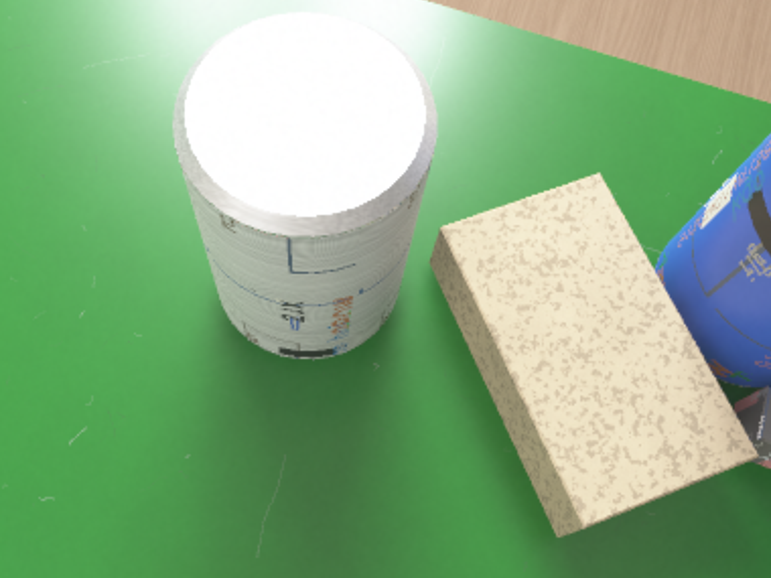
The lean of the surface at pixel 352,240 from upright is 1°.
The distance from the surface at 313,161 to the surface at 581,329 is 125 mm.
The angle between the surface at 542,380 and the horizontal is 0°.
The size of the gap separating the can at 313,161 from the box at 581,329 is 13 mm.
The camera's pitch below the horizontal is 66°.
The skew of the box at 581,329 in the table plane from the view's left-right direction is 68°.
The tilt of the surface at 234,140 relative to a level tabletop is 0°.
